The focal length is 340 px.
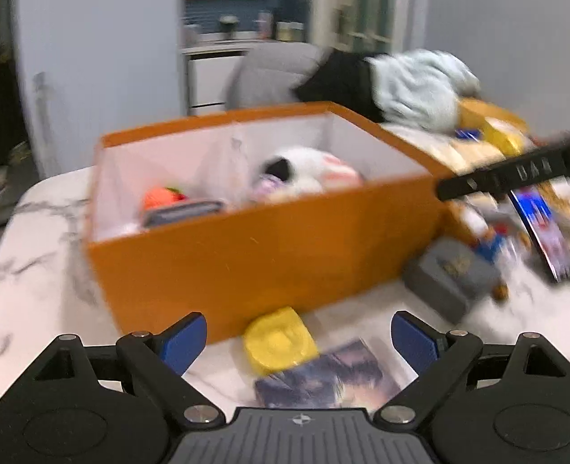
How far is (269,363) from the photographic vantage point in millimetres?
220

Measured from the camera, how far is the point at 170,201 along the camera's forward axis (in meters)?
0.361

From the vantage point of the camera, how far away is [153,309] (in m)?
0.206

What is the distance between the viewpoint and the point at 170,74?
5.327 ft

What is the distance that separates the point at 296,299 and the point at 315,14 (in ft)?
6.505

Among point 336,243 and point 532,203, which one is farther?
point 532,203

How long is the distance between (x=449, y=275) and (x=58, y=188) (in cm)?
56.8

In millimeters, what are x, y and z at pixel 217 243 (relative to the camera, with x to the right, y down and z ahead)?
(-41, 7, 199)

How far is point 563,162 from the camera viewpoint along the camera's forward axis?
0.132 metres

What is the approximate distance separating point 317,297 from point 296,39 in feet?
6.964

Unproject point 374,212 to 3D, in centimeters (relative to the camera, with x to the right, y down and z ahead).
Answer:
(6.6, -1.4, 24.3)

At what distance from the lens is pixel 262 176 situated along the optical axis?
34.8cm

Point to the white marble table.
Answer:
(45, 259)

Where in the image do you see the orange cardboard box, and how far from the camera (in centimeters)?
(265, 250), 21.9 centimeters

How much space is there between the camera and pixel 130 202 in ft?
1.213

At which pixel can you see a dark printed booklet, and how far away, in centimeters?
[327, 380], 20.7 centimeters

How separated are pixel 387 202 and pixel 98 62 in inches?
70.22

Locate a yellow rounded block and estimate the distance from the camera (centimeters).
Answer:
(281, 340), 23.7 centimeters

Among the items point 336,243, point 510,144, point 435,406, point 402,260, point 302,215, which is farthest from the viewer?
point 510,144

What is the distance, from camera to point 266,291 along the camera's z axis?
9.48 inches

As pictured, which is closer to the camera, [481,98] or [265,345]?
[265,345]
